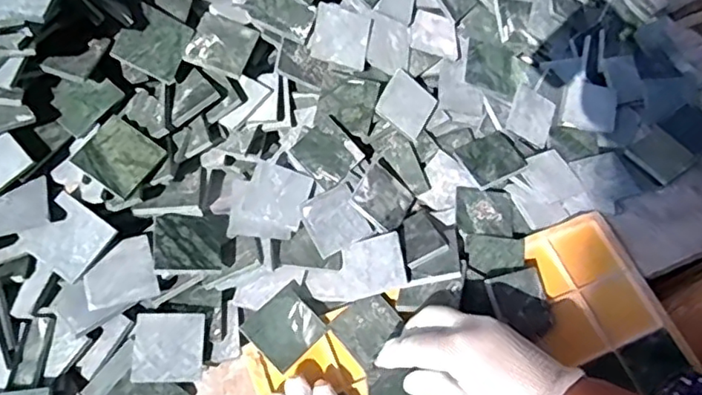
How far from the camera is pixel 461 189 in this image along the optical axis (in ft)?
1.73

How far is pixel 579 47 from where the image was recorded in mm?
609

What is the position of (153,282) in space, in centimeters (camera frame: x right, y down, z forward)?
(-14.7, 6.3, 44.3)

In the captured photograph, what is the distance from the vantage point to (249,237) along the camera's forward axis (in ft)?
1.57

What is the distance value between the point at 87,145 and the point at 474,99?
1.146 feet

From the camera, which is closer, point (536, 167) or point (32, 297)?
point (32, 297)

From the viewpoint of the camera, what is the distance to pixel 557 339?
46.5cm

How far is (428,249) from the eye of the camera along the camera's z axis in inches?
18.88

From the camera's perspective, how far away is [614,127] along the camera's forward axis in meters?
0.57

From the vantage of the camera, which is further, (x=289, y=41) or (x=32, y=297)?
(x=289, y=41)

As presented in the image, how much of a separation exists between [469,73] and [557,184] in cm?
13.5

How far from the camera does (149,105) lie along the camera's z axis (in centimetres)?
47.2

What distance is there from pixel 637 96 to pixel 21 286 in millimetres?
588

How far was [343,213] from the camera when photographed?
19.43 inches

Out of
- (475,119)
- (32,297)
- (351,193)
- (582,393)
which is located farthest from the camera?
(475,119)

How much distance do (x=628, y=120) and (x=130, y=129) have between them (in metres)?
0.48

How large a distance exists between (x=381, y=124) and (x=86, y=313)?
0.29 meters

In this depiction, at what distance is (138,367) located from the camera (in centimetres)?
43.1

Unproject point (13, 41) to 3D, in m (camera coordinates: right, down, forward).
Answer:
(-0.227, -0.105, 0.403)

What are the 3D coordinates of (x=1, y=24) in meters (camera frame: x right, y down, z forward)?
(-0.219, -0.108, 0.376)

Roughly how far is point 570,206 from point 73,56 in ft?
1.42

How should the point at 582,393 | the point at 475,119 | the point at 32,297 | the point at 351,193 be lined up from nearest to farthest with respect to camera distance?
1. the point at 582,393
2. the point at 32,297
3. the point at 351,193
4. the point at 475,119
